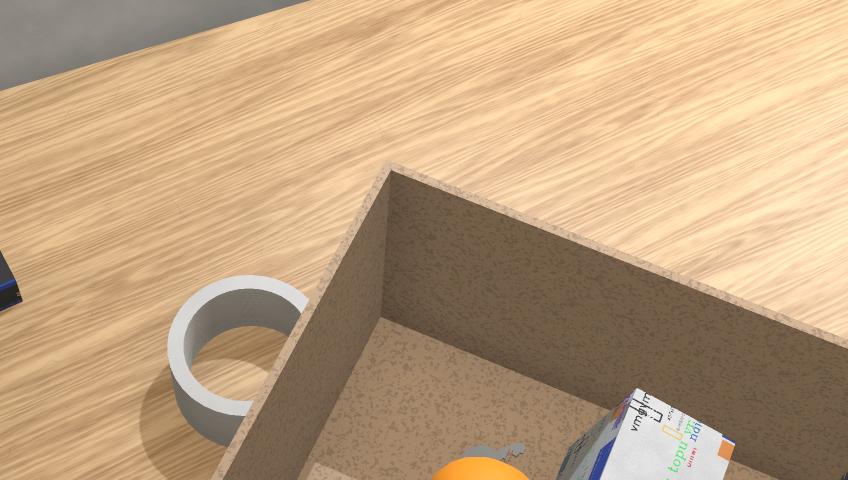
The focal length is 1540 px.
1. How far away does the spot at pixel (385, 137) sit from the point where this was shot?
1063 mm
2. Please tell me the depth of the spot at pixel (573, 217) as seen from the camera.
1037 mm
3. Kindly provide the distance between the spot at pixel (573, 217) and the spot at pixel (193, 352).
271 mm
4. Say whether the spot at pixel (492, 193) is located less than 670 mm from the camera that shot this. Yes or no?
no
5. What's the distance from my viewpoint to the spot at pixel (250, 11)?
1106 mm
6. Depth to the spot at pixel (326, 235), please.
1018 mm
